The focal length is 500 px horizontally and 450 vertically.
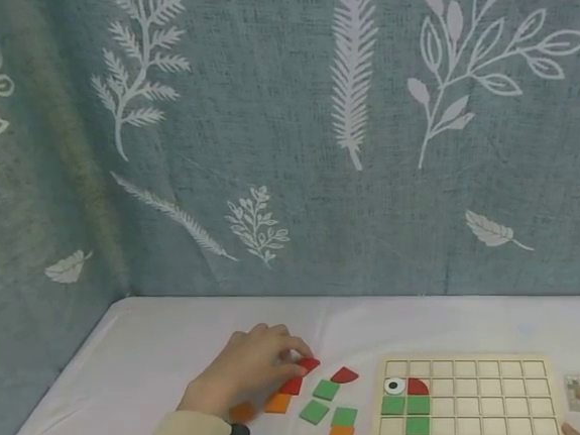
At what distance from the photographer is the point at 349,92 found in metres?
0.505

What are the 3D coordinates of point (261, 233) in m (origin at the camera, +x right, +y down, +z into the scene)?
(-0.034, 0.023, 0.668)

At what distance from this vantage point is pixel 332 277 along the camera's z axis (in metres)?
0.703

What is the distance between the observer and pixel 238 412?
603mm

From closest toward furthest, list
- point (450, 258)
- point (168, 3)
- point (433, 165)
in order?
point (168, 3)
point (433, 165)
point (450, 258)

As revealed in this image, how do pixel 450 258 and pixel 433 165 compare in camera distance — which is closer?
pixel 433 165

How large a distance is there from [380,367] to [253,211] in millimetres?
265

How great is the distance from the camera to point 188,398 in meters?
0.514

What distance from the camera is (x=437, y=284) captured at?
687 millimetres

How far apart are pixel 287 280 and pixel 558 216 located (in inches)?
15.00

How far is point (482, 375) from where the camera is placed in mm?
569

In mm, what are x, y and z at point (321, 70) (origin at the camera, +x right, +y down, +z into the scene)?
(31, -156, 498)

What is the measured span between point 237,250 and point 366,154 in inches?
9.69

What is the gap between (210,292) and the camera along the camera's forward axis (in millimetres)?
783

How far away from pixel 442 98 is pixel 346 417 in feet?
1.337

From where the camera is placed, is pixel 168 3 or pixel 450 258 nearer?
pixel 168 3

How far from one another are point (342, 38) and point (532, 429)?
1.623 feet

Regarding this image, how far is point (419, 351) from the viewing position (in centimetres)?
61.8

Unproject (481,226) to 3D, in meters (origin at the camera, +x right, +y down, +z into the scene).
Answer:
(0.238, 0.011, 0.604)

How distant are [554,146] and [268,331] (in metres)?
0.415

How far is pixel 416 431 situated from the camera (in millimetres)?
527

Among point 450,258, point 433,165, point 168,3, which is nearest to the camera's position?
point 168,3
